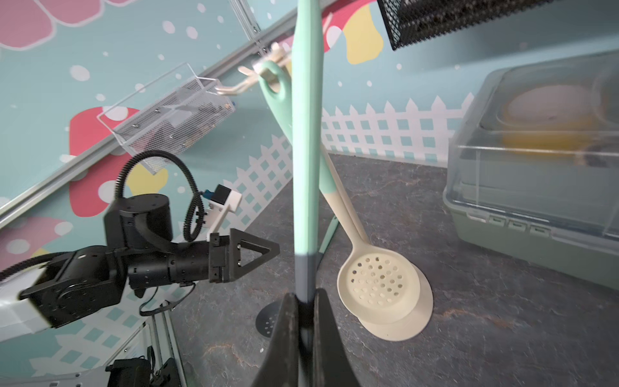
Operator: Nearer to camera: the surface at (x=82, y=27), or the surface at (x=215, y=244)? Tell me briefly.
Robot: Looks like the surface at (x=215, y=244).
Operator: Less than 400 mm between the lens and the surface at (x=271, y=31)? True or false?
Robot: false
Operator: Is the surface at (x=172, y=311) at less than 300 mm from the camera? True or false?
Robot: false
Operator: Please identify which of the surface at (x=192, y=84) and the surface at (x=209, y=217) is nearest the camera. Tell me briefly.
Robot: The closer one is the surface at (x=209, y=217).
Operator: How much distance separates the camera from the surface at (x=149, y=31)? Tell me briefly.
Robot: Estimated at 559 mm.
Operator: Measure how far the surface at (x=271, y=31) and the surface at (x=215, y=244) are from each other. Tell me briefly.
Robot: 637 mm or so.
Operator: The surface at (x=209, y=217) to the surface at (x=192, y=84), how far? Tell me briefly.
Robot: I get 425 mm.
